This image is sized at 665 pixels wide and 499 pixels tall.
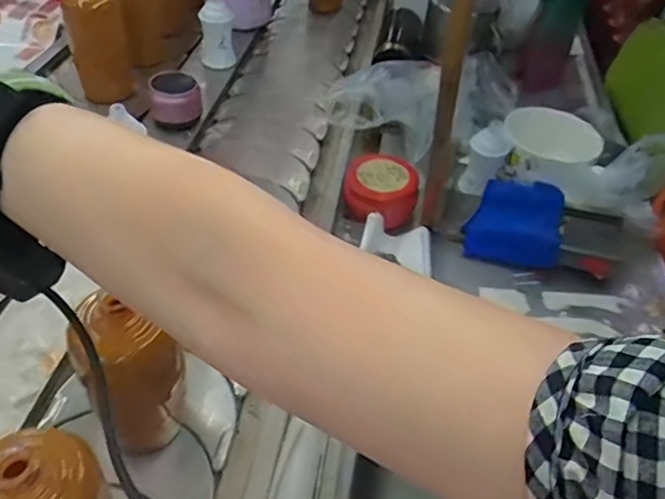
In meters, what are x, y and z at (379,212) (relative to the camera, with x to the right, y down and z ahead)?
(0.064, -0.051, 0.786)

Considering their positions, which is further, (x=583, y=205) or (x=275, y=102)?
(x=275, y=102)

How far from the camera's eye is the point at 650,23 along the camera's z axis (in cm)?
119.9

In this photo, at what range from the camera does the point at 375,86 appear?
99.3cm

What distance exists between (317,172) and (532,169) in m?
0.317

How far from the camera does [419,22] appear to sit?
1.175m

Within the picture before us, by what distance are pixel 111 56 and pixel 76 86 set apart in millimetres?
86

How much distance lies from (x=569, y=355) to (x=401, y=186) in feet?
2.094

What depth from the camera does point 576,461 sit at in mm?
164

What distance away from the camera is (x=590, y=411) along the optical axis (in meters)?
0.165

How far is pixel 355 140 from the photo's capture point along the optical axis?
93.1 centimetres

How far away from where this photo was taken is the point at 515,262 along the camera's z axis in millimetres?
811

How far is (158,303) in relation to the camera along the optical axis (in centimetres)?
24.9

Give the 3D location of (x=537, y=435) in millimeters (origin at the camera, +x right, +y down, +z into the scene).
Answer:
(60, 55, 171)

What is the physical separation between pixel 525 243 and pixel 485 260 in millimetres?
59

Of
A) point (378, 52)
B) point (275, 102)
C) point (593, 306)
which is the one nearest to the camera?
point (593, 306)

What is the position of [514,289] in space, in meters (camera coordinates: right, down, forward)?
(0.244, 0.054, 0.777)

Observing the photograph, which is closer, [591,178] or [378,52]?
[591,178]

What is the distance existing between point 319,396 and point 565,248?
0.676 meters

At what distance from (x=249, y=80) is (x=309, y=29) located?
0.271 metres

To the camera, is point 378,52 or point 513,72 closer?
point 378,52

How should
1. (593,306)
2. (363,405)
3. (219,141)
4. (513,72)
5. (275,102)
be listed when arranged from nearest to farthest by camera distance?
(363,405), (593,306), (219,141), (275,102), (513,72)

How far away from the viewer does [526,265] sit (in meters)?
0.808
